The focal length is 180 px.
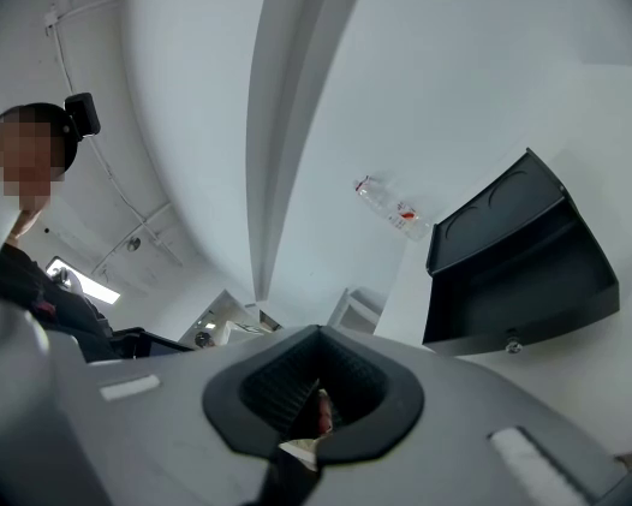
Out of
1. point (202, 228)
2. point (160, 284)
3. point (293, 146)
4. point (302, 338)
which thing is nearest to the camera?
point (302, 338)

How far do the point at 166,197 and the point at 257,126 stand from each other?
2106 millimetres

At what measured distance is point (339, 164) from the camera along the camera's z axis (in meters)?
0.608

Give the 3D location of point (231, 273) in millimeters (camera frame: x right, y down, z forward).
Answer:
(-1162, 290, 2374)

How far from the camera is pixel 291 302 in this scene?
222.6 centimetres

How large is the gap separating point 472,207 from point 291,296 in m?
1.962

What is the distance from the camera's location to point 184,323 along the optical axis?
261.3cm

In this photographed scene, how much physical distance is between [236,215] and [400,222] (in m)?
0.882

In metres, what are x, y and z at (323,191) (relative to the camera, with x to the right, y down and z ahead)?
(0.033, -0.260, 0.741)

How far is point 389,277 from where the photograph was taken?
0.890 m

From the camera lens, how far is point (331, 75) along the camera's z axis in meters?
0.388

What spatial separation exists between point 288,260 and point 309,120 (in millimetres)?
1011

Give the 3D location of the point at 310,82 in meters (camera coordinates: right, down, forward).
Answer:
(-0.020, -0.528, 0.429)

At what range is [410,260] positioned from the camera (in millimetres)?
564

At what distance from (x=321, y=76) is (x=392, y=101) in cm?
22.7

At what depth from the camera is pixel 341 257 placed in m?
0.998

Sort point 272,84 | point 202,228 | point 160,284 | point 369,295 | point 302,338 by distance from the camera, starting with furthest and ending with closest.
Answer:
point 160,284 > point 202,228 > point 369,295 > point 272,84 > point 302,338

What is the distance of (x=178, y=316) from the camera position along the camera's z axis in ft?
8.581

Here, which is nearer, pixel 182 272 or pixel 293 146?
pixel 293 146

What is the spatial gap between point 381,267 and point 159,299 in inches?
141.65

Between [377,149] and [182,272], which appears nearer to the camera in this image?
[377,149]

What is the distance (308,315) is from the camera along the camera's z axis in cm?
226.6
